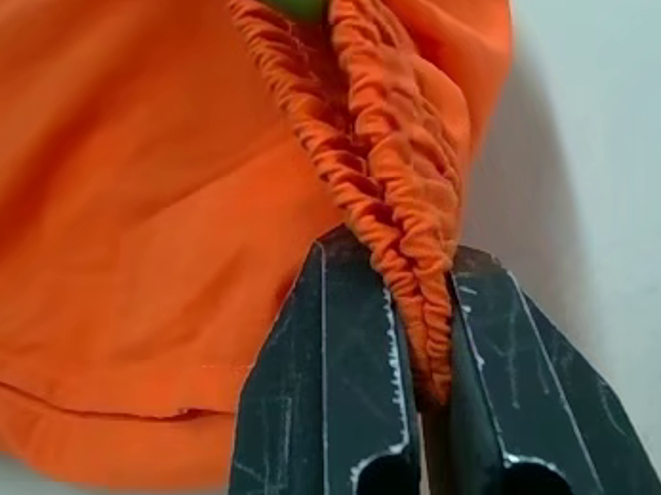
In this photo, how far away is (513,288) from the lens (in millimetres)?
73

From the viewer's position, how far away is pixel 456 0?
0.122 metres

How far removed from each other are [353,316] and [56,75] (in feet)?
0.603

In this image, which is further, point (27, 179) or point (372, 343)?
point (27, 179)

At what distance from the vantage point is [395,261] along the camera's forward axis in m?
0.073

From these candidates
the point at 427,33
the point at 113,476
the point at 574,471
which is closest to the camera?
the point at 574,471

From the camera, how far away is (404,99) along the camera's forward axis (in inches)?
3.23

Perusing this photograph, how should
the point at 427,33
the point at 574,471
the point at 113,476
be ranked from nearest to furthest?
the point at 574,471 < the point at 427,33 < the point at 113,476

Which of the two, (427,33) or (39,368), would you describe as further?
(39,368)

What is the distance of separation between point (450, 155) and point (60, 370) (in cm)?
13.8

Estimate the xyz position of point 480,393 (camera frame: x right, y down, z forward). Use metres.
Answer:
(0.013, 0.012, 0.064)

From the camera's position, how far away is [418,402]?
0.071m

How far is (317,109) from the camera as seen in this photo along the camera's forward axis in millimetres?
81

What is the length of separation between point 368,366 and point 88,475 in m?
0.139

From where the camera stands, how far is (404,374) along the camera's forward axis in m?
0.065

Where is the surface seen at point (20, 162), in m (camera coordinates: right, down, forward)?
(-0.088, -0.024, 0.213)

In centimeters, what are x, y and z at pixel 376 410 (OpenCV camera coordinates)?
(0.4, 1.3, 6.2)

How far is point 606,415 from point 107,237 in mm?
166

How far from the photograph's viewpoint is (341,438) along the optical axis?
0.060 m

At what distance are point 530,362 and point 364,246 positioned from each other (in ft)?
0.065

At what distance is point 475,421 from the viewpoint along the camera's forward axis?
63 millimetres

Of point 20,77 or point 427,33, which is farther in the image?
point 20,77
